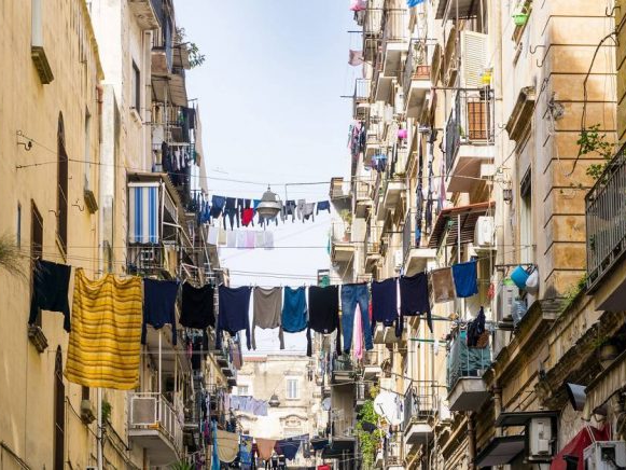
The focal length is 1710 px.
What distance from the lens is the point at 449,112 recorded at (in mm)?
29063

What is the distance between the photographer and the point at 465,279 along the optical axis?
24.1 m

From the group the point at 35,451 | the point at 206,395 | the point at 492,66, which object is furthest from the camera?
the point at 206,395

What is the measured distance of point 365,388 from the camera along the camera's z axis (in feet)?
193

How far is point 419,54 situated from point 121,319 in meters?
16.4

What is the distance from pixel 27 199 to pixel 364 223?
4625cm

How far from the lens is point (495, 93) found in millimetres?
24671

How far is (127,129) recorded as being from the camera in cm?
3349

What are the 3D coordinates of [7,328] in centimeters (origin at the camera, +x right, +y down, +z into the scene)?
(-321, 98, 1791)

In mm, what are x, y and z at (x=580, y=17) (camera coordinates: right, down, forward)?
(3065, -2490, 19558)

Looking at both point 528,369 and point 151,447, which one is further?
point 151,447

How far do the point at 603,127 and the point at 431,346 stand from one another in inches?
627

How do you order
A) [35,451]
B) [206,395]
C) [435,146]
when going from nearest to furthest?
[35,451] < [435,146] < [206,395]

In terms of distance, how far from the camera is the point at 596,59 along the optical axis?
19448mm

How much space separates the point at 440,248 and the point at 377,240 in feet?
76.0

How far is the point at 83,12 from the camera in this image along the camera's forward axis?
25.2 metres

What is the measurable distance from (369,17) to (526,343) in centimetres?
3545

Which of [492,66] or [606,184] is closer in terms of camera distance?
[606,184]

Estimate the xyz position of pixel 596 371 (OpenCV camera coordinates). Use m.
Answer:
(2.82, 1.36, 16.98)

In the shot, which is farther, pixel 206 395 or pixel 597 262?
pixel 206 395

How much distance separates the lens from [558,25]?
1954cm

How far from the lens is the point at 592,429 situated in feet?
54.7

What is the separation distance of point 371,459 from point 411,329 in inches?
545
